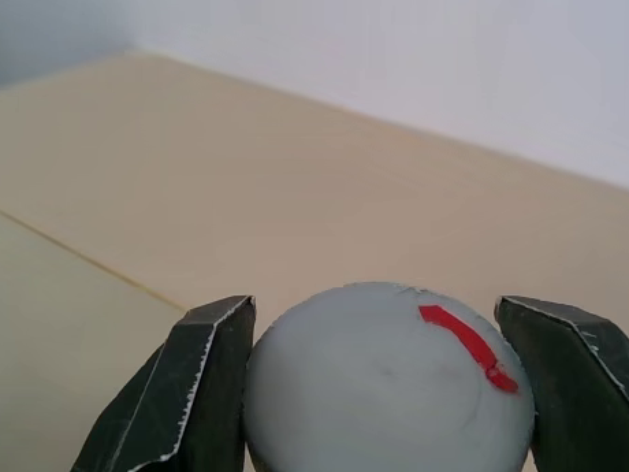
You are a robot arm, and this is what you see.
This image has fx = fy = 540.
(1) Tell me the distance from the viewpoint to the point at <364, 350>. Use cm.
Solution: ~8.5 centimetres
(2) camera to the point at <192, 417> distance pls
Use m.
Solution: ~0.061 metres
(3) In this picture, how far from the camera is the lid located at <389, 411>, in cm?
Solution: ~7.6 centimetres
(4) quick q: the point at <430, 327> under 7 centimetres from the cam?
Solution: Nope
